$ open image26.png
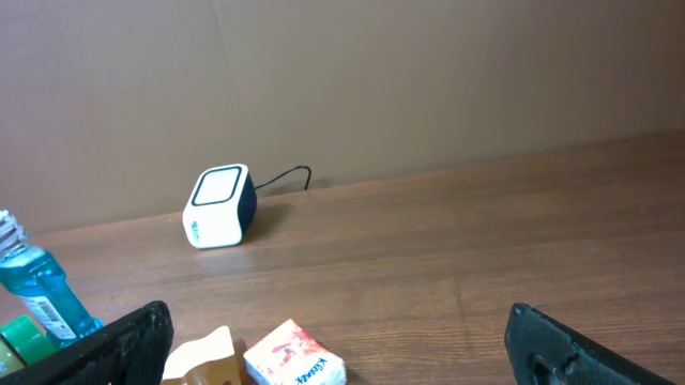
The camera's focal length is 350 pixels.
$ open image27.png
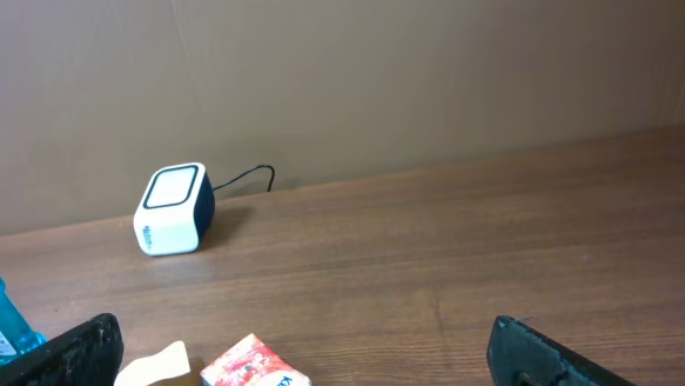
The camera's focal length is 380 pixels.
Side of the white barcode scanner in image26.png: left.
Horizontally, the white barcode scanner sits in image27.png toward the left.
